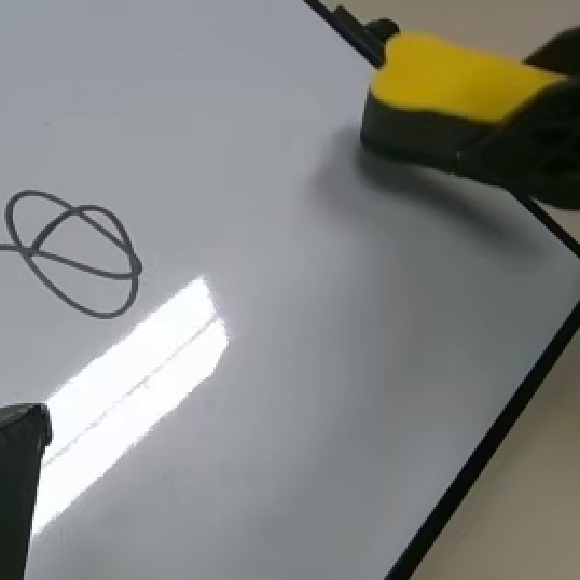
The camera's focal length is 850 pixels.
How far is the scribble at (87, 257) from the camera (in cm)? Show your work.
Real size ≈ 3.5 cm
Edges: (6, 213), (139, 285)
Apparent size = √((139 − 6)² + (285 − 213)²) = 151 px
Distance from the camera = focal length × real size / apparent size = 850 × 3.5 / 151 = 19.7 cm
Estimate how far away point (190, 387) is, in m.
0.197
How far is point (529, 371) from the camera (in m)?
0.238
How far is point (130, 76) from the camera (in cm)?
23.4
